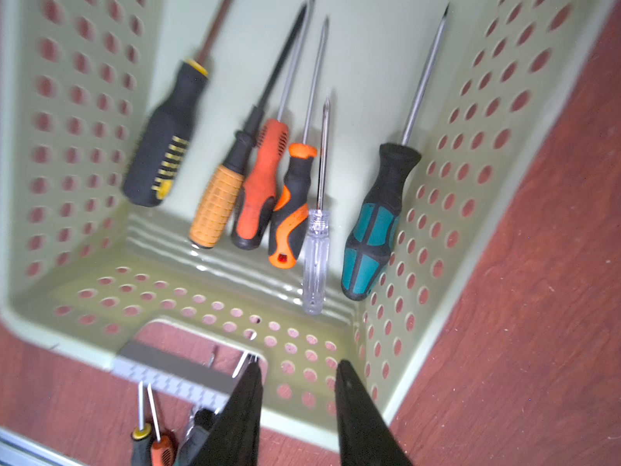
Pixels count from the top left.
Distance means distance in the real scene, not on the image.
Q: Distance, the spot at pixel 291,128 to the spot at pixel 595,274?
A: approx. 24.6 cm
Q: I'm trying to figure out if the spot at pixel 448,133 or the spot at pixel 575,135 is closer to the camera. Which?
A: the spot at pixel 448,133
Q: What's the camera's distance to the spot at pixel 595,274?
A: approx. 20.5 cm
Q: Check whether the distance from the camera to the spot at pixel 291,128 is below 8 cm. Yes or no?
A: no
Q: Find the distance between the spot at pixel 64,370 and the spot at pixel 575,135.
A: approx. 45.5 cm
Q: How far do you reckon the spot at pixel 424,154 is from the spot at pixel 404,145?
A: approx. 2.4 cm
